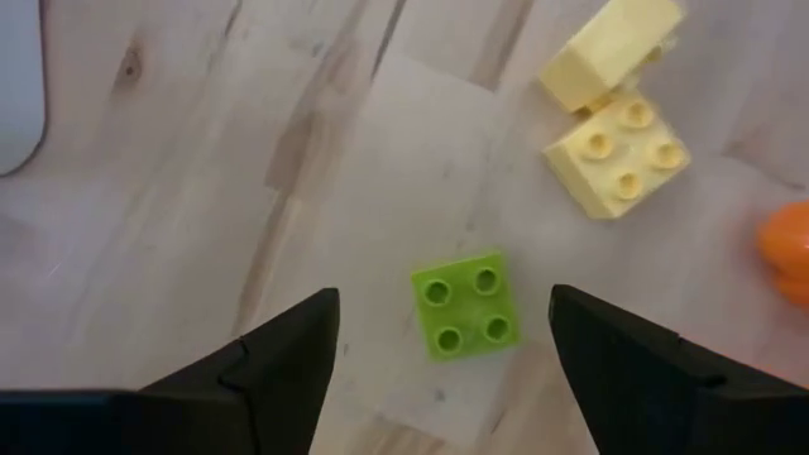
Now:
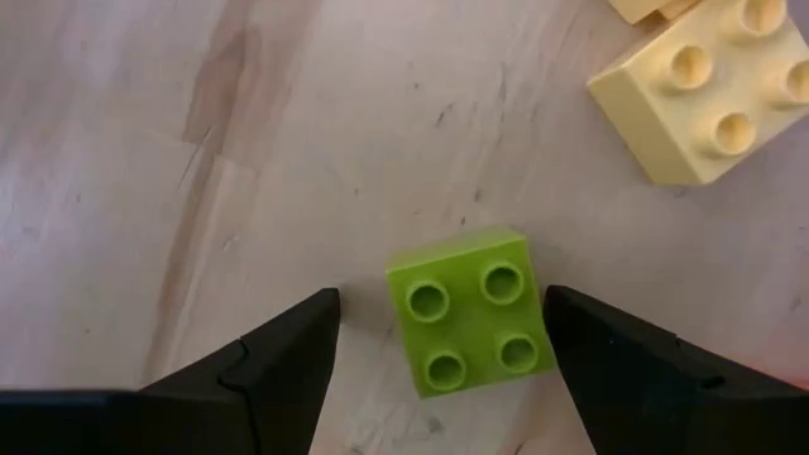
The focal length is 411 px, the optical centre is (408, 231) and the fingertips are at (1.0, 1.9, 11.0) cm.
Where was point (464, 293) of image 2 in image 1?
[461, 287]
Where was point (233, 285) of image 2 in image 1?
[296, 285]
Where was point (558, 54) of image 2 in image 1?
[523, 132]
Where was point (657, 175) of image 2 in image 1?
[589, 212]
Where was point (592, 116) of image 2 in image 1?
[545, 173]
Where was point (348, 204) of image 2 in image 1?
[380, 230]
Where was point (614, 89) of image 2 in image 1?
[557, 156]
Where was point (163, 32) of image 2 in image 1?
[257, 112]
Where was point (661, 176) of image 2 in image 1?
[591, 212]
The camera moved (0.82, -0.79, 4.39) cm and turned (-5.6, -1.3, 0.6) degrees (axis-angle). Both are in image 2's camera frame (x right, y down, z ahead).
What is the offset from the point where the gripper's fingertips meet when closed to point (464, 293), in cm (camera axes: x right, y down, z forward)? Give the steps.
Same point in image 1: (461, 287)
Lens distortion: small
Without the rotation = (461, 287) rotated by (5.6, 1.3, -0.6) degrees = (470, 246)
Disparity in y = 246 - 293 = -47 px
Pixels from centre = 246 - 231 = 15 px
Depth = (focal length * move down - pixels from centre * move ahead) / disparity = (411 * (-0.79) - 15 * 4.39) / (-47) = (-324.69 - 65.85) / (-47) = -390.54 / (-47) = 8.3 cm
Right of the camera = (x - centre x) * depth / focal length = (464 - 408) * 8.3 / 411 = 1.1 cm
Down from the camera = (y - centre y) * depth / focal length = (293 - 231) * 8.3 / 411 = 1.3 cm
From the fingertips = (right, down, depth) - fingertips = (1.1, 1.3, 8.3) - (1.0, 1.9, 11.0) = (0.1, -0.6, -2.7) cm
Would closing now pinch that exact spot? maybe
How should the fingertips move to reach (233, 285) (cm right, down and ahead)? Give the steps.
Same point in image 1: (296, 285)
Lens distortion: small
Without the rotation = (296, 285) rotated by (5.6, 1.3, -0.6) degrees = (307, 245)
Disparity in x = 307 - 233 = 74 px
Pixels from centre = 307 - 408 = -101 px
Depth = (focal length * move right - pixels from centre * move ahead) / disparity = (411 * 0.82 - (-101) * 4.39) / 74 = (337.02 - (-443.39)) / 74 = 780.41 / 74 = 10.5 cm
Right of the camera = (x - centre x) * depth / focal length = (233 - 408) * 10.5 / 411 = -4.5 cm
Down from the camera = (y - centre y) * depth / focal length = (285 - 231) * 10.5 / 411 = 1.4 cm
From the fingertips = (right, down, depth) - fingertips = (-4.5, 1.4, 10.5) - (1.0, 1.9, 11.0) = (-5.5, -0.5, -0.5) cm
Would closing now pinch that exact spot? no
